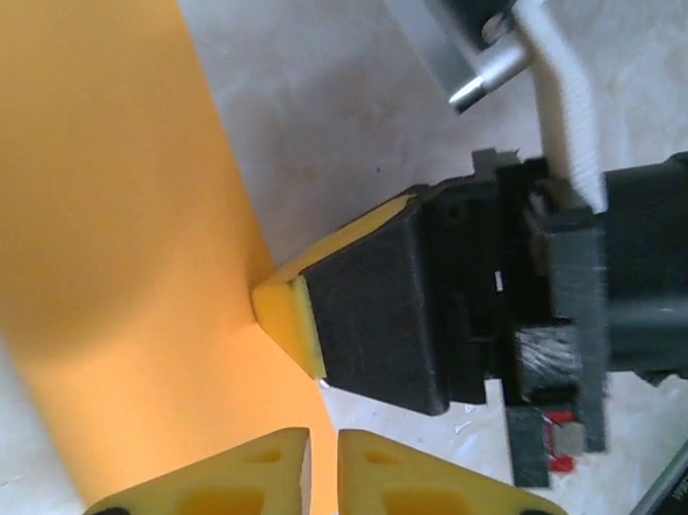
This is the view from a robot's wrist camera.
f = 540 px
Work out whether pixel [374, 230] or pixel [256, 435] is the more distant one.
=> Pixel [256, 435].
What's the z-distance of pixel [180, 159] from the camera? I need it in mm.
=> Around 168 mm.
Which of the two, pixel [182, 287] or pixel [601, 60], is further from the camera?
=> Pixel [601, 60].
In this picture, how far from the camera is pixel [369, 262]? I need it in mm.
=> Around 143 mm.
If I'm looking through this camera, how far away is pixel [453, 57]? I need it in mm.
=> Around 130 mm.
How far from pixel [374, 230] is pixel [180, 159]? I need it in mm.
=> Around 69 mm.
